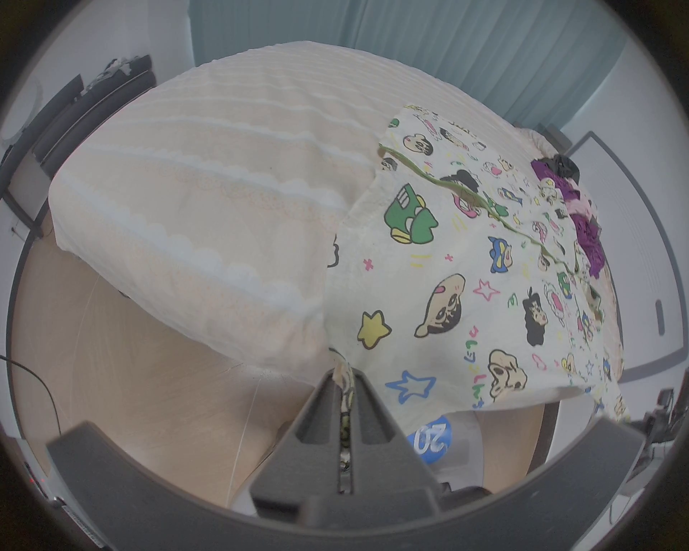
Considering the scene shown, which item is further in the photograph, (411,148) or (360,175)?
(411,148)

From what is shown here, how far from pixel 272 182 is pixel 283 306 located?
3.96 inches

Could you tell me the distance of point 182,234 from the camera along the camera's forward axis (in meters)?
0.109

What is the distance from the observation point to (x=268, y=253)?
4.58 inches

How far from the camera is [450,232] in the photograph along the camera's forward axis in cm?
13.6

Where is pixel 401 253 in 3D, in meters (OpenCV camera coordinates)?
(0.039, -0.015, 0.124)

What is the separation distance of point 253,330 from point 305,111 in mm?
268

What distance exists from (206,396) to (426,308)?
59.1cm

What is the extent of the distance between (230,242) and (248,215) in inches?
0.95

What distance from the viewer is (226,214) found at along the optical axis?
4.70 inches

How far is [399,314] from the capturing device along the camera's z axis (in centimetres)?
11.4

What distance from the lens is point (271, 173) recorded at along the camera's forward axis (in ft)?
0.459

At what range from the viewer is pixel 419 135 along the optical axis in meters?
0.216

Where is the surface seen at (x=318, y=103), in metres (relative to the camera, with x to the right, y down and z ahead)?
(-0.036, -0.251, 0.212)

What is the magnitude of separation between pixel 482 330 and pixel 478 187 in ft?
0.567

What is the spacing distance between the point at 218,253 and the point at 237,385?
0.482 meters

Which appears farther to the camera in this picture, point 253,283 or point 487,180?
point 487,180

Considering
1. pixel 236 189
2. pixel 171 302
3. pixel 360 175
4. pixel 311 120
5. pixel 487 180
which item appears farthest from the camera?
pixel 487 180

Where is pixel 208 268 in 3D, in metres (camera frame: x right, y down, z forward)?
(-0.090, -0.005, 0.108)

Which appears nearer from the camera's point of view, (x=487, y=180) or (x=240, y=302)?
(x=240, y=302)

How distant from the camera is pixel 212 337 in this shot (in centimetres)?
11.5

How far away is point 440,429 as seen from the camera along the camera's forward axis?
0.787 feet

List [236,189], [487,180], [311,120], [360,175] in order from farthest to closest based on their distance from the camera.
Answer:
1. [487,180]
2. [311,120]
3. [360,175]
4. [236,189]
